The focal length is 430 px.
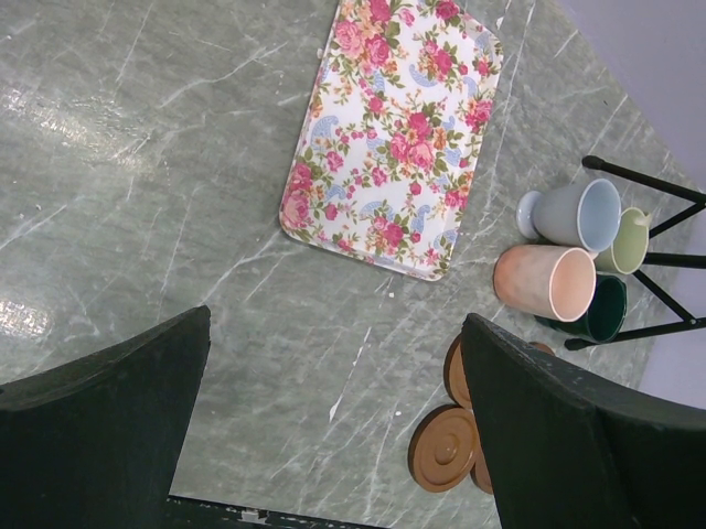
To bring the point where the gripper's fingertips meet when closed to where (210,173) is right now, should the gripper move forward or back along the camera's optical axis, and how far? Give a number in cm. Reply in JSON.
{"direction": "forward", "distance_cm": 22.7}

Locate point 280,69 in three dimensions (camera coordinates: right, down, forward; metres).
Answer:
(-0.065, -0.182, 0.396)

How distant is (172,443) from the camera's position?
0.393 feet

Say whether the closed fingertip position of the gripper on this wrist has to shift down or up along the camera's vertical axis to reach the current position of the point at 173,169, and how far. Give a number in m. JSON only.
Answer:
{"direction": "up", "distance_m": 0.100}

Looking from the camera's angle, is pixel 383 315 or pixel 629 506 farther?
pixel 383 315

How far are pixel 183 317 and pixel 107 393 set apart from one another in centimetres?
4.4

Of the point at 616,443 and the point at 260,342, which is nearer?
the point at 616,443

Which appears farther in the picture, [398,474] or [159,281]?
[398,474]

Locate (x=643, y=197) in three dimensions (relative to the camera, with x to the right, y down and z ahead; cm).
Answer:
(49.1, -11.7, 71.7)

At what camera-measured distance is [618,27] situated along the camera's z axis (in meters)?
0.571

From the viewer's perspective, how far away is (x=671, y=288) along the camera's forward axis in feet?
2.623

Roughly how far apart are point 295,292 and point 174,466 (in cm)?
30.6

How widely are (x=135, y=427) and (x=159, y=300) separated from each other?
0.291 metres

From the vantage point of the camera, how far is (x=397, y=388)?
50.3 centimetres

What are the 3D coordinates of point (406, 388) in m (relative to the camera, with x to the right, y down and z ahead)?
(0.065, 0.143, 0.508)

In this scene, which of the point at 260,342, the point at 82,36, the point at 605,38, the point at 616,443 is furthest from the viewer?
the point at 605,38

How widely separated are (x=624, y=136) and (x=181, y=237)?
0.676 metres

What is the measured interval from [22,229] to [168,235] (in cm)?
10.1

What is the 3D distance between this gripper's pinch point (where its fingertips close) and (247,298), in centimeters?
27.1

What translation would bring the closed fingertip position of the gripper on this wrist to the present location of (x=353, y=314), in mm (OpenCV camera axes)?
(8, 33, 313)

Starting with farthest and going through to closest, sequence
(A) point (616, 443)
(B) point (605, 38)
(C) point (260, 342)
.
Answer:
1. (B) point (605, 38)
2. (C) point (260, 342)
3. (A) point (616, 443)

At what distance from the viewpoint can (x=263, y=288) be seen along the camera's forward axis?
411 mm

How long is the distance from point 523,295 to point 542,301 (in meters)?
0.028

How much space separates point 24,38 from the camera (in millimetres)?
305

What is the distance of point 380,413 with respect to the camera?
494 mm

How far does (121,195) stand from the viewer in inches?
13.56

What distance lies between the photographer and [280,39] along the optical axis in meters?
0.394
